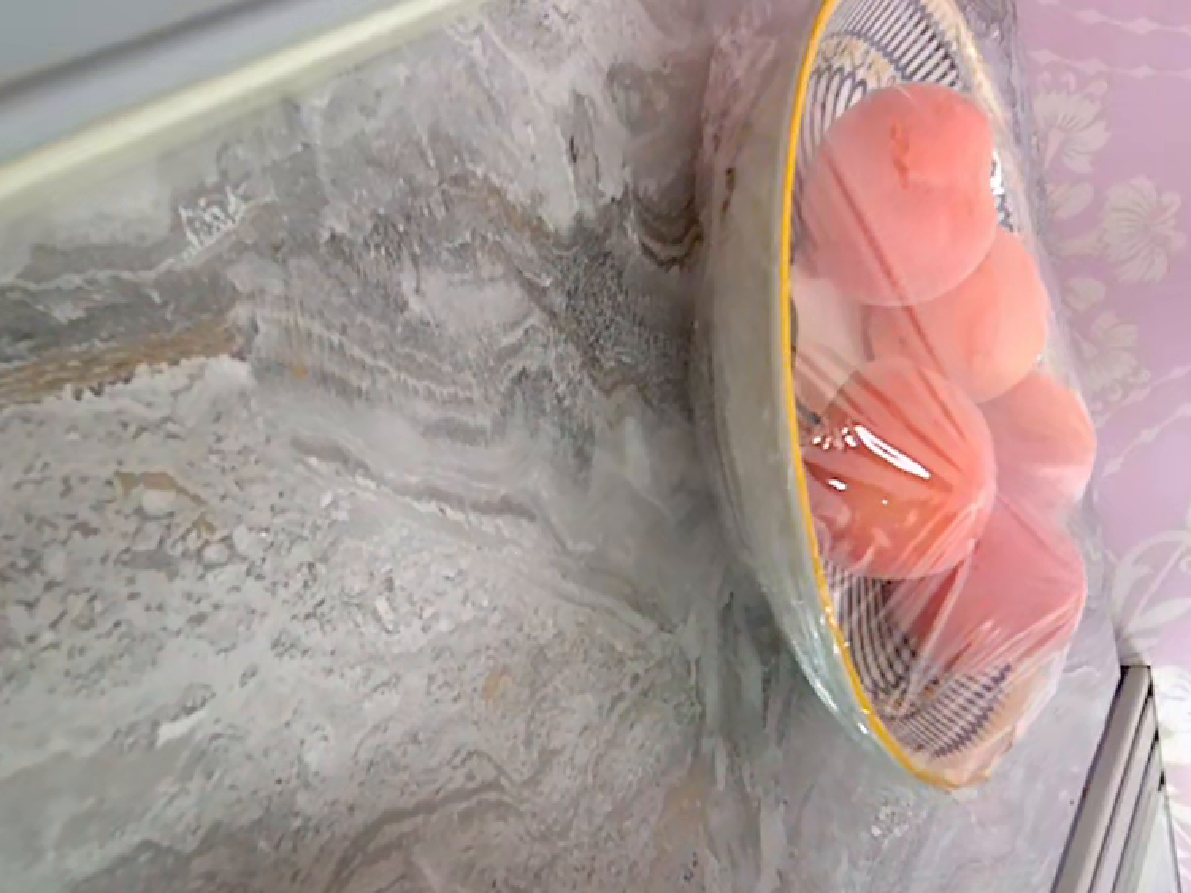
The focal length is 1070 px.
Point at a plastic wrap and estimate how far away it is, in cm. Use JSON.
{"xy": [901, 414], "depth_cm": 23.9}
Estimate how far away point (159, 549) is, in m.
0.148
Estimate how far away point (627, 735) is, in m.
0.232
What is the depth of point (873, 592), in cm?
29.2
